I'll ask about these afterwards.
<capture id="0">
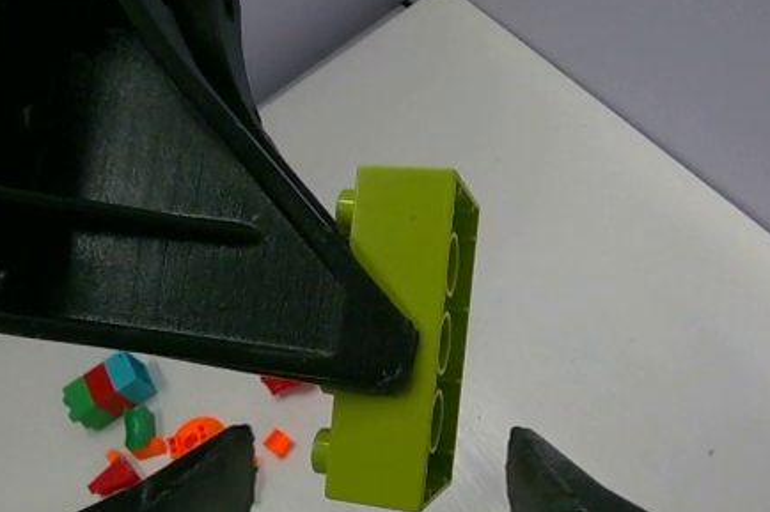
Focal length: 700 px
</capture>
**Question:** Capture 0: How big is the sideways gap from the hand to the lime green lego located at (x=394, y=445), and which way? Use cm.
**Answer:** 0.4cm to the right

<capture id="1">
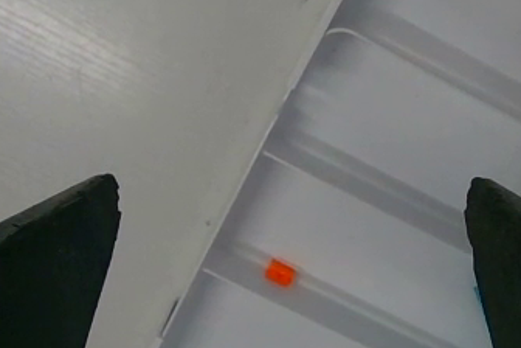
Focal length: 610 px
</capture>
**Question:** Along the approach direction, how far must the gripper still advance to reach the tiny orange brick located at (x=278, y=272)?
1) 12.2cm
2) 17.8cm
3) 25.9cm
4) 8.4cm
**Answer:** 4) 8.4cm

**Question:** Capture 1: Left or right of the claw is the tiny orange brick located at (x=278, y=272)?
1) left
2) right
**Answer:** 1) left

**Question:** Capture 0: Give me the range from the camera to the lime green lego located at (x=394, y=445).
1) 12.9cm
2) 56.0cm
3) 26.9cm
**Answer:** 1) 12.9cm

